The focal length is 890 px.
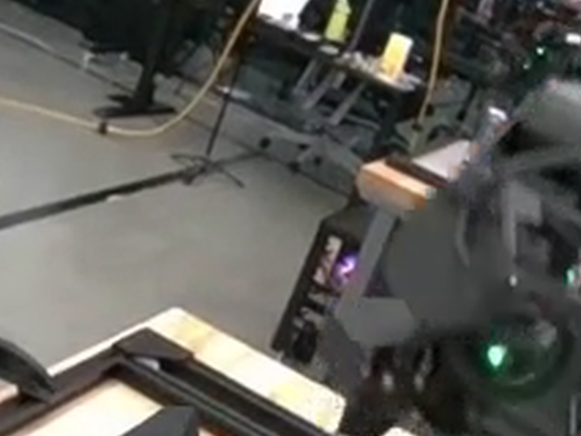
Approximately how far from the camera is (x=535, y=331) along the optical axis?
0.467 metres

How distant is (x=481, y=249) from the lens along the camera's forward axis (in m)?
0.454

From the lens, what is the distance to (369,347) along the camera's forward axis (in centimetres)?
50.5

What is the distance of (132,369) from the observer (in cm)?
79.7

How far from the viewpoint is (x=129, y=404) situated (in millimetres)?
769

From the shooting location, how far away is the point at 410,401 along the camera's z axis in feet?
1.680

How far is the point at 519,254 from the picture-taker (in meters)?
0.446
